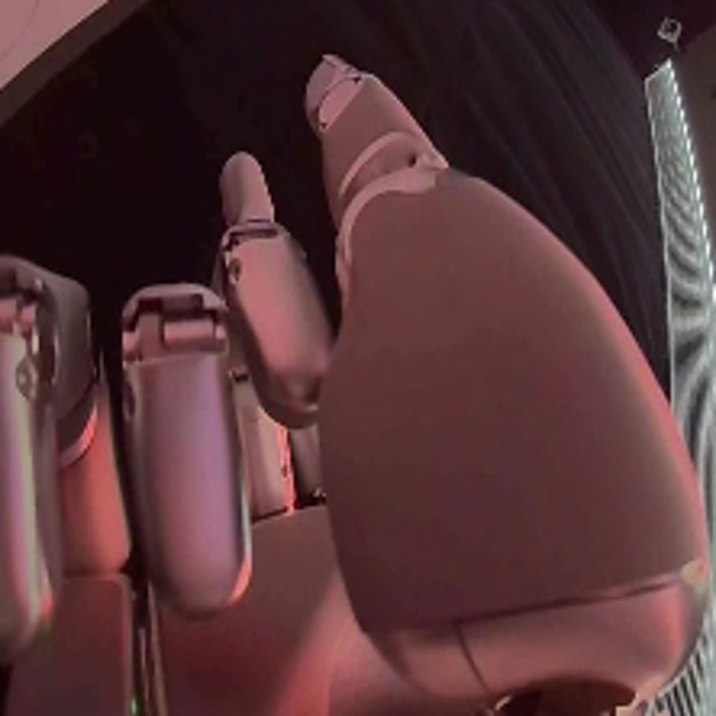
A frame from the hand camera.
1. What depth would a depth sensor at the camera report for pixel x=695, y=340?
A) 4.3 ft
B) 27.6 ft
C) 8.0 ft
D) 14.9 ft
A) 4.3 ft
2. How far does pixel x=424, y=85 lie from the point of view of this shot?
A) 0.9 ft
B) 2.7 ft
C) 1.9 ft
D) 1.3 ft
B) 2.7 ft
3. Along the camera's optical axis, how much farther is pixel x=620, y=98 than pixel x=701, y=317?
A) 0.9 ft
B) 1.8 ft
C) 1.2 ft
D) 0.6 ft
C) 1.2 ft
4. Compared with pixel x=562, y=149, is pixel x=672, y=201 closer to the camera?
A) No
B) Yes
A) No
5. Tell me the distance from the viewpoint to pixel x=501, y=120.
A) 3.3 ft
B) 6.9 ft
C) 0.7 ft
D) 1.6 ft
A) 3.3 ft
